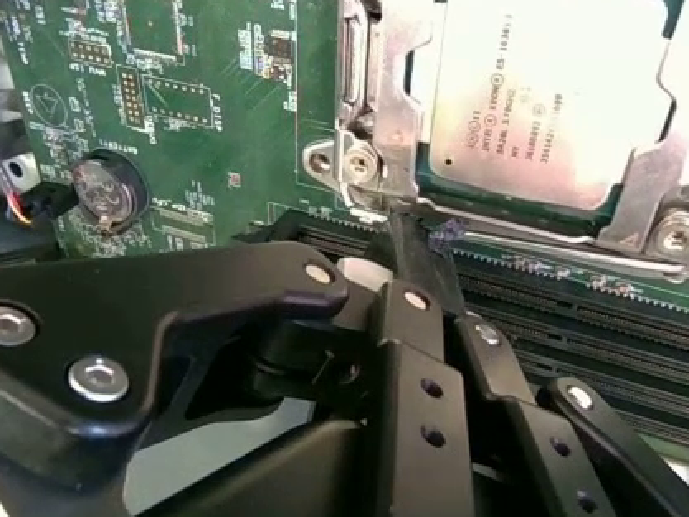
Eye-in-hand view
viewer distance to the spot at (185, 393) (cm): 9.7
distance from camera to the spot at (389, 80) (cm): 13.7
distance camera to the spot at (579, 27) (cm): 11.7
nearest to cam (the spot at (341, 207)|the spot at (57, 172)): spot at (341, 207)
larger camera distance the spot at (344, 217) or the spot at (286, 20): spot at (344, 217)
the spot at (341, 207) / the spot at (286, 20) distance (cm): 4.6
